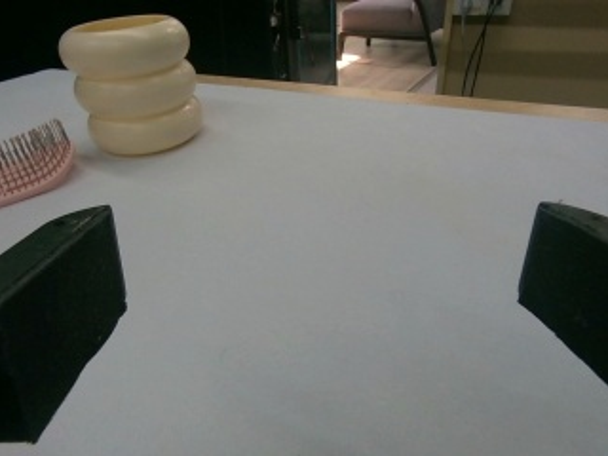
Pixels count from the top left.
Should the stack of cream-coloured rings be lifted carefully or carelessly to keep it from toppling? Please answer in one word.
Carefully

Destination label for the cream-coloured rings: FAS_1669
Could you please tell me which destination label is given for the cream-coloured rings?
FAS_1669

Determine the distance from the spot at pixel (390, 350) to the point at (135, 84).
~0.278 metres.

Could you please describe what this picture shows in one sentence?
A pale tabletop holds a stack of cream-coloured rings and part of a pink bristled brush, with two dark gripper fingers at the sides and an upholstered chair in the background.

